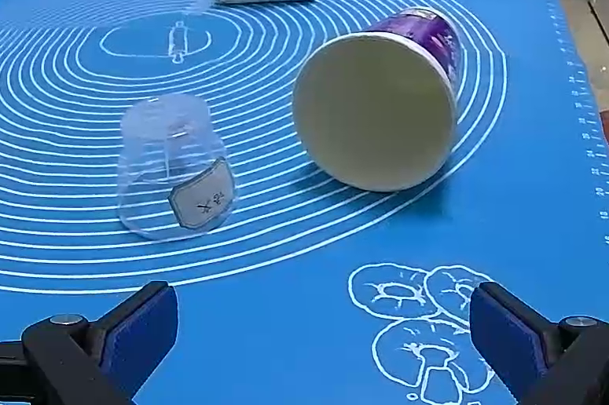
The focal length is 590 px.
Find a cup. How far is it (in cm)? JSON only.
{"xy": [375, 96], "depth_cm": 27.4}
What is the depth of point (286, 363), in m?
0.212
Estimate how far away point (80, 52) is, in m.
0.446
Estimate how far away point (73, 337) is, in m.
0.094
